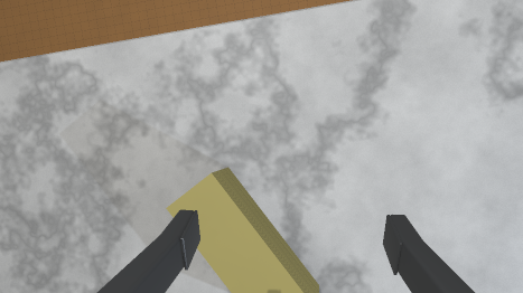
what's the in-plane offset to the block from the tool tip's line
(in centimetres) 3.3 to the left and 8.8 down
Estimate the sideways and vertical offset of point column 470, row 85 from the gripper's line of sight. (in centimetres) 15.2 to the right and 2.9 up
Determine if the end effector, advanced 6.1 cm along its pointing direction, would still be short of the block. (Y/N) Y
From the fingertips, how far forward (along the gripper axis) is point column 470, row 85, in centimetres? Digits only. 17.6
